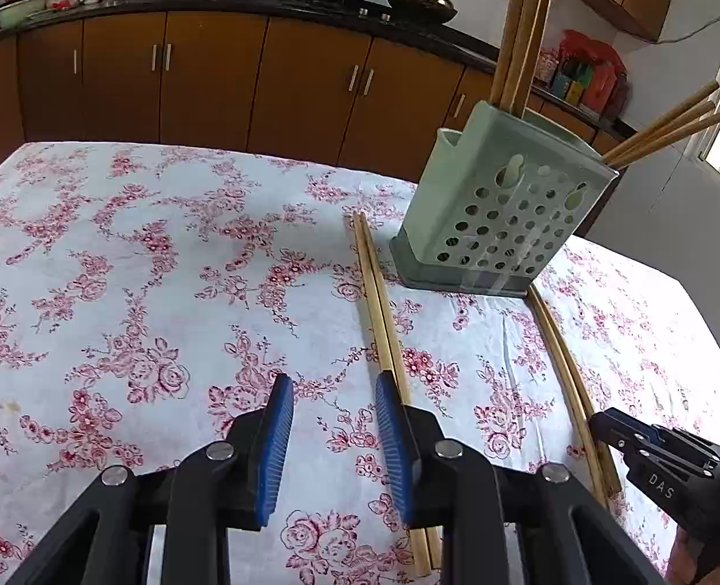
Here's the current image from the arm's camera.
Please tell me the depth of the tablecloth located at (107, 294) as seen from the camera. In millimeters, please. Answer in JSON.
Answer:
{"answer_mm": 178}
Please tell me the depth of the pale green perforated holder located at (499, 219) as seen from the camera. In millimeters, please. Answer in JSON.
Answer:
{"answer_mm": 228}
Please tell me the depth of pixel (283, 197) as seen from the camera. In millimeters, please. Answer in JSON.
Answer:
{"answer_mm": 292}
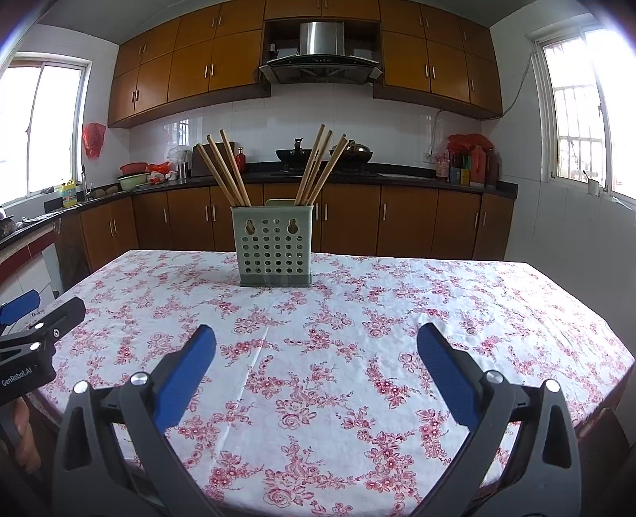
Please tell me the depth of pixel (412, 424) as seen from the camera. In millimeters, please. Answer in JSON.
Answer:
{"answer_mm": 177}
Please tell me the depth of the pale green perforated utensil holder located at (274, 247) as seen from the camera. In millimeters, please. Answer in JSON.
Answer:
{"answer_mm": 401}
Please tell me the depth of pixel (323, 250) as seen from the camera. In millimeters, please. Answer in JSON.
Answer:
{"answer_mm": 1658}
